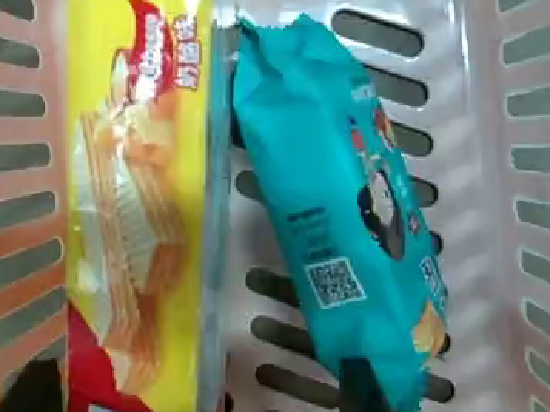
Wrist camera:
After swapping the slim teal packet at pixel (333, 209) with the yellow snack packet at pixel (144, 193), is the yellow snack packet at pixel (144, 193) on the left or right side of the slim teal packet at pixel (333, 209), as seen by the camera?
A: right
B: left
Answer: A
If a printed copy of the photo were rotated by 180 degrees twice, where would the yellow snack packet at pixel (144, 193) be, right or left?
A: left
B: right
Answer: A
